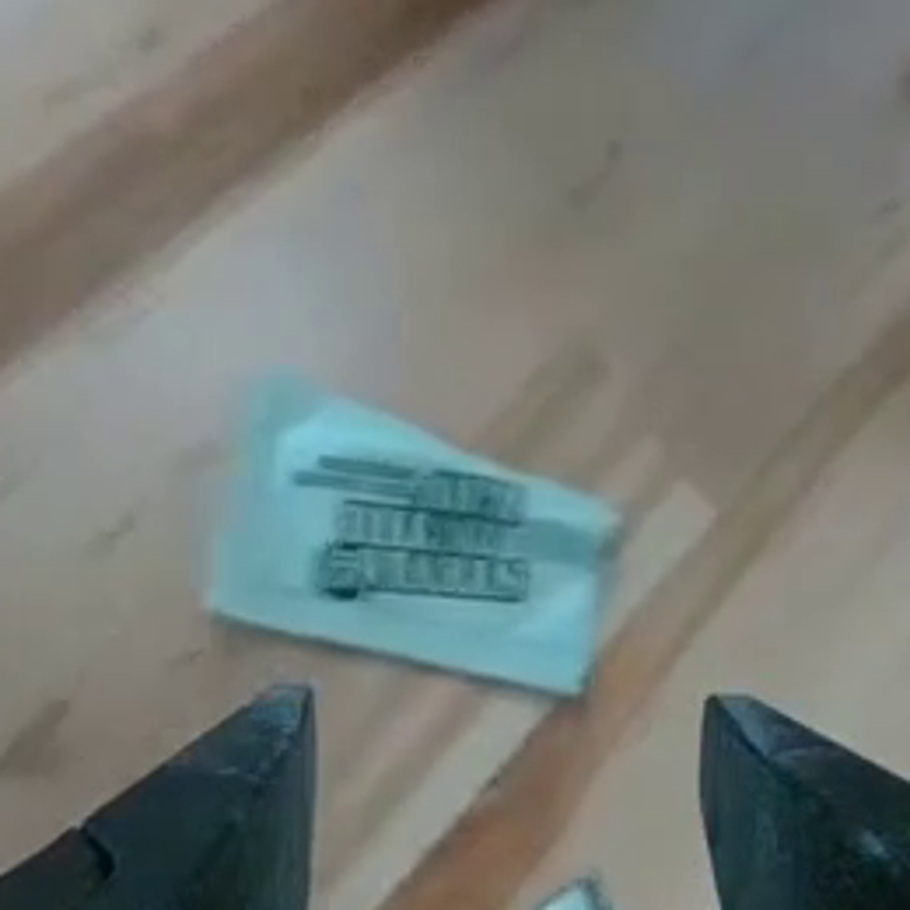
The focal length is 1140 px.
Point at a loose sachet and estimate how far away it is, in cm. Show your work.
Pixel: (411, 544)
Endpoints: (388, 655), (441, 441)
Apparent size = √((441 − 388)² + (655 − 441)²) = 220 px
Real size ≈ 3.3 cm
Distance from the camera = focal length × real size / apparent size = 1140 × 3.3 / 220 = 17.1 cm
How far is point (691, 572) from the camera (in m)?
0.190
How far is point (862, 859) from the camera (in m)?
0.077
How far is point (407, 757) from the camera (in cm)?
16.6
